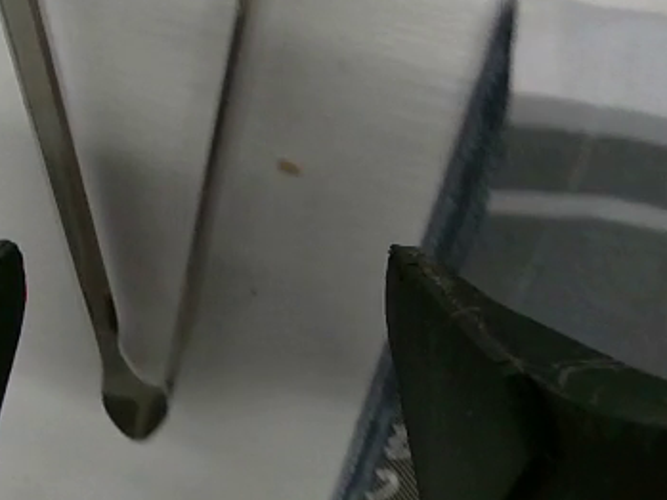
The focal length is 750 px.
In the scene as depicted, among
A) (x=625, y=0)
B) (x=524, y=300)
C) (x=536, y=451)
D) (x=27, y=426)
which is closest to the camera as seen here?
(x=536, y=451)

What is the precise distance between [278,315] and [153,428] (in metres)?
0.057

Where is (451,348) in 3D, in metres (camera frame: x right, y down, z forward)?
(0.016, 0.013, 0.108)

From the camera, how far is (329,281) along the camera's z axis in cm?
20.5

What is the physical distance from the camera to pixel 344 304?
0.680 feet

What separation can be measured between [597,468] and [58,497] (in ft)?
0.718

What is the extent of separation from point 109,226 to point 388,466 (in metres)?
0.102

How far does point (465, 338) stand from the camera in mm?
102

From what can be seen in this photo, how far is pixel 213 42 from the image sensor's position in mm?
178

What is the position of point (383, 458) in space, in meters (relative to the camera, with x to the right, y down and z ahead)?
(0.013, 0.057, 0.216)

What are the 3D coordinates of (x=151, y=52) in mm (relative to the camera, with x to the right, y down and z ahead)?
(-45, -49, 180)

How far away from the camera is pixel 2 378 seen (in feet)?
0.441

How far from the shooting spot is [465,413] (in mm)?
104

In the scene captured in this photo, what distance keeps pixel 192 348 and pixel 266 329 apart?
0.076 ft

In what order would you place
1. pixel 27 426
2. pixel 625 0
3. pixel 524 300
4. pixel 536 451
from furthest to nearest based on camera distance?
pixel 27 426
pixel 524 300
pixel 625 0
pixel 536 451

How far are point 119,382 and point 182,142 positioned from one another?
80mm

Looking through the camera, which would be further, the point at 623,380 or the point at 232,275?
the point at 232,275

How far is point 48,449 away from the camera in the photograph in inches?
9.32

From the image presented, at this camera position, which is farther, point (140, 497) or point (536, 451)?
point (140, 497)

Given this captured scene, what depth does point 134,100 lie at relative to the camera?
7.29 inches

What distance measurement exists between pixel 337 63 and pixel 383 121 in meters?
0.018

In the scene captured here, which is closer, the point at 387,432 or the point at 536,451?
the point at 536,451

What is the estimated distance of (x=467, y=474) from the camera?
104 millimetres
